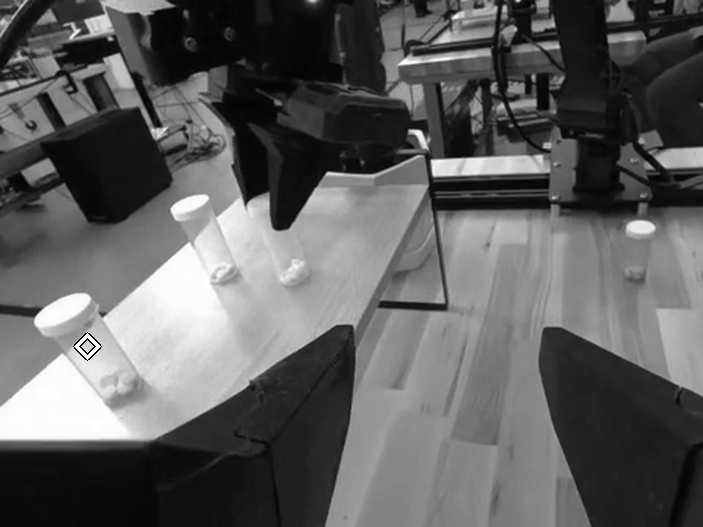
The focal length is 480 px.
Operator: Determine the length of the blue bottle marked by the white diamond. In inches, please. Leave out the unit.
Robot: 2.6
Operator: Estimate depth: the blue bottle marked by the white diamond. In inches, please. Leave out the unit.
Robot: 9.5
